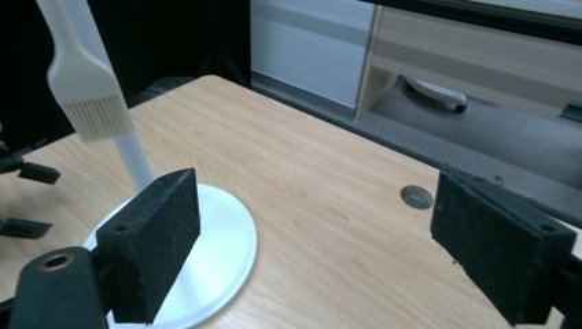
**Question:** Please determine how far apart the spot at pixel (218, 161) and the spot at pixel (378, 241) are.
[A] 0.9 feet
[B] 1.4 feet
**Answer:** A

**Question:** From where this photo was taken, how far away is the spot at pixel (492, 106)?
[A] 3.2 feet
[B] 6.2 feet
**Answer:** B

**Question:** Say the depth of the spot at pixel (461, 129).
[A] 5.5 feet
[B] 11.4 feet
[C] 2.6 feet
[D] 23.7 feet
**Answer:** A

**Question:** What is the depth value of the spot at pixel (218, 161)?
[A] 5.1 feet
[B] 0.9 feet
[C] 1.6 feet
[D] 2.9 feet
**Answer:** C

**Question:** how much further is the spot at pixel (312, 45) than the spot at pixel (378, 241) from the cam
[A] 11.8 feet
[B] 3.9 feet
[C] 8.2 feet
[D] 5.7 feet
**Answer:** B

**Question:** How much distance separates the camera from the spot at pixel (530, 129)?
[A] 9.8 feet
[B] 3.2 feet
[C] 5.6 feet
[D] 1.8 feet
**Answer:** C

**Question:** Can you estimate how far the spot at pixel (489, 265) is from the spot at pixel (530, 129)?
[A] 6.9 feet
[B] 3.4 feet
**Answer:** A

